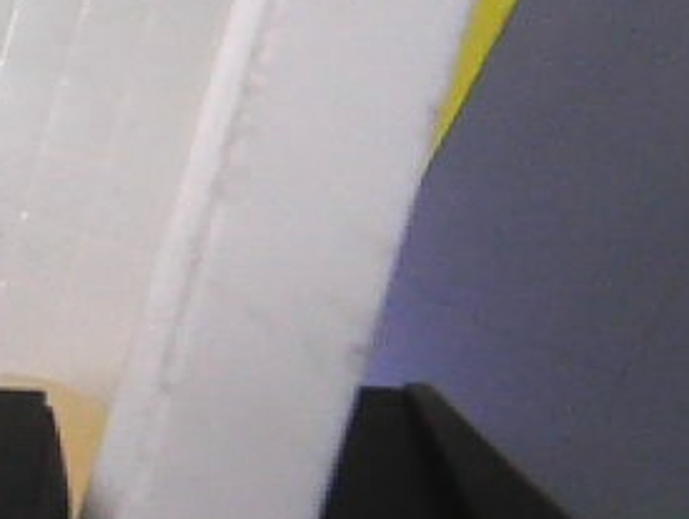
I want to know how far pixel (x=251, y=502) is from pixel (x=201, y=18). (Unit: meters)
0.332
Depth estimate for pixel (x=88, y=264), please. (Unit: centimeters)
41.5
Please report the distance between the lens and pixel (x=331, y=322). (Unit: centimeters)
8.4
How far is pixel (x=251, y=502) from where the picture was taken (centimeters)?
8.4
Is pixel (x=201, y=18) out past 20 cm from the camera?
Yes.
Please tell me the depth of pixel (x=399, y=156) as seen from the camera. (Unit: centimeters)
8.5
